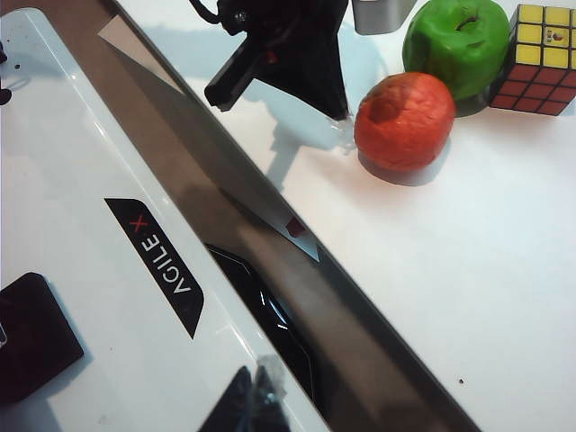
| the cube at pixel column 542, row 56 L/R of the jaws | Right. |
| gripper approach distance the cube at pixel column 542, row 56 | 10.2 inches. |
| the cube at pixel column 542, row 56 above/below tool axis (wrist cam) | Up 0.9 inches. |
